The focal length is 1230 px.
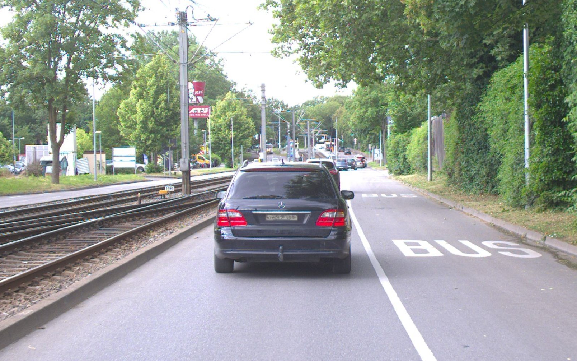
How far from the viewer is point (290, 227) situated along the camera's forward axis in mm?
14753

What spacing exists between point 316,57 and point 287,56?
98.6 inches

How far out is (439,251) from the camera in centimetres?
2016

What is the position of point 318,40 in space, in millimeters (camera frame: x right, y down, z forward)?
(1047, -4845, 42865)

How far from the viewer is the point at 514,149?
109ft

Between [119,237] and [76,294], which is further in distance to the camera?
[119,237]

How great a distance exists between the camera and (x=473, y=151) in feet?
150

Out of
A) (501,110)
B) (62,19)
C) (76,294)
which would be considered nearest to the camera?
(76,294)

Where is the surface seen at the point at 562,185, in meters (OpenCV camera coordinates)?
(6.41, 0.13, 28.69)

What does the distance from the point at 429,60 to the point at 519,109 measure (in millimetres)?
12068

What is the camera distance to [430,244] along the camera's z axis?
72.3ft

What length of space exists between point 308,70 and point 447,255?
93.5 ft

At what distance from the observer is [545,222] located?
84.4 feet

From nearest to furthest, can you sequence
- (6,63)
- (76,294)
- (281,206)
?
(76,294), (281,206), (6,63)

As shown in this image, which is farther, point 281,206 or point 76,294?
point 281,206

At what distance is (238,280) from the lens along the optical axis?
15.3 metres

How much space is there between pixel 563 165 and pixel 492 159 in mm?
12738

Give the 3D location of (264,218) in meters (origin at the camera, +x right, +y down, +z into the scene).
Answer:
(-0.29, 0.46, 14.77)

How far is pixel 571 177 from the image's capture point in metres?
28.3

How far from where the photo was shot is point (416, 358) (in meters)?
9.29

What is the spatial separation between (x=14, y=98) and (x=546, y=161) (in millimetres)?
49378

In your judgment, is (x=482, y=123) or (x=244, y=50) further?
(x=244, y=50)

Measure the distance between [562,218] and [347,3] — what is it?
12531mm
